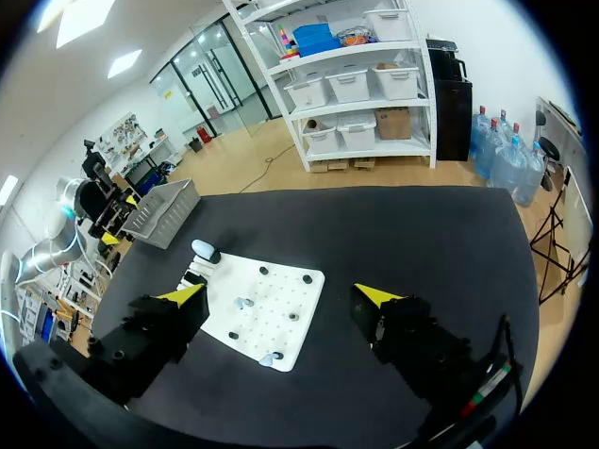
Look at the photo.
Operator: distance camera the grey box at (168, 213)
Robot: About 48.4 centimeters from the camera.
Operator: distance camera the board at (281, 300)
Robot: About 28.5 centimeters from the camera.
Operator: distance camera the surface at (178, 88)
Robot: About 291.1 centimeters from the camera.
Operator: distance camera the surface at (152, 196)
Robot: About 68.1 centimeters from the camera.
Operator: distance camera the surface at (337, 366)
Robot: About 20.1 centimeters from the camera.
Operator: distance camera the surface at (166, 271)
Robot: About 42.4 centimeters from the camera.
